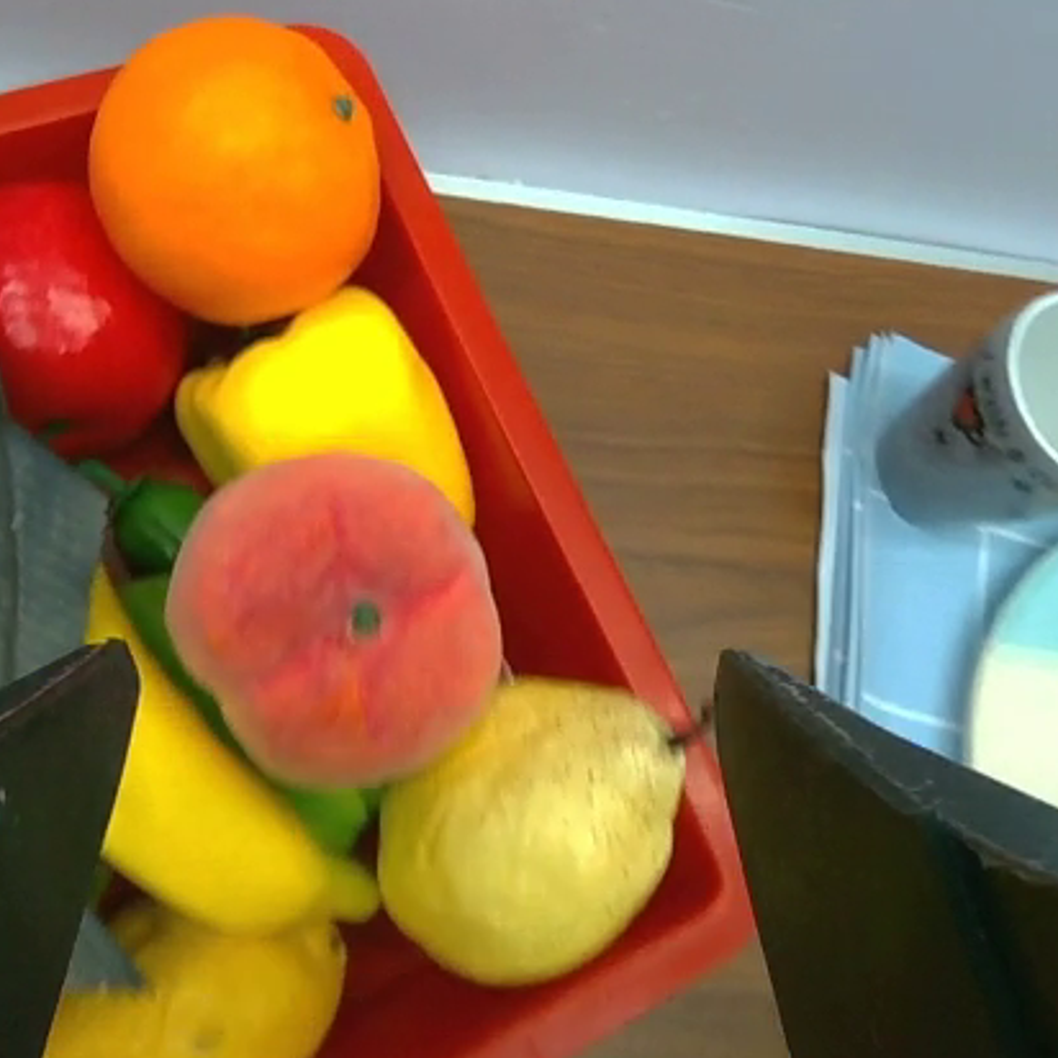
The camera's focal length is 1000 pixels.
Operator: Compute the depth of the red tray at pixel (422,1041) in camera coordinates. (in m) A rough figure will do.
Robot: I'd estimate 0.25 m.
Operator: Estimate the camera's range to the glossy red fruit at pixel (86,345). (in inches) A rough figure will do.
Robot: 11 in.
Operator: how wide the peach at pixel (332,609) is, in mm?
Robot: Maybe 68 mm.
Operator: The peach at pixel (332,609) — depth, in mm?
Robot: The camera is 217 mm from the peach at pixel (332,609).
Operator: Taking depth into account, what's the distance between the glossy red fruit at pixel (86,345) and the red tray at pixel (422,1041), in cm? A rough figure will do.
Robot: Close to 20 cm.
